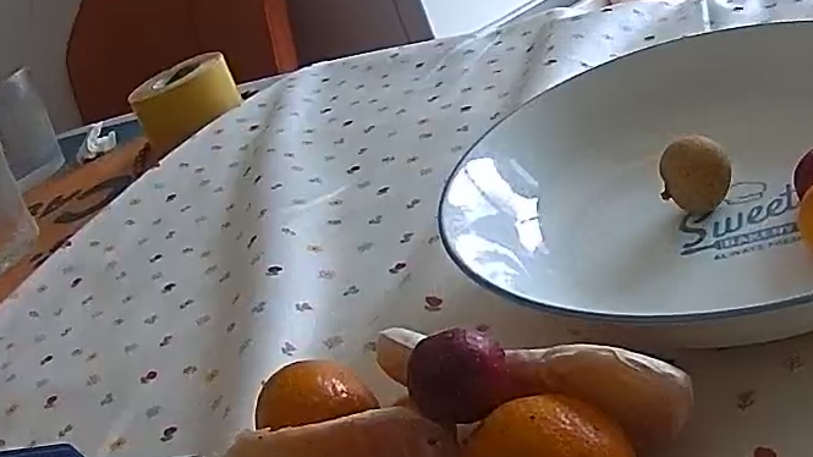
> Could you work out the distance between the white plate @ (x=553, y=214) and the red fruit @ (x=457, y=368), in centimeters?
13.8 cm
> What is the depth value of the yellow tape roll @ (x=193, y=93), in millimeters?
621 mm
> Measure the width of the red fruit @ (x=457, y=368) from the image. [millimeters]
26 mm
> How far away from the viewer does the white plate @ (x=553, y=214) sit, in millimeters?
349 mm
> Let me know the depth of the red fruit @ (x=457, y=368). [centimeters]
22.2 cm
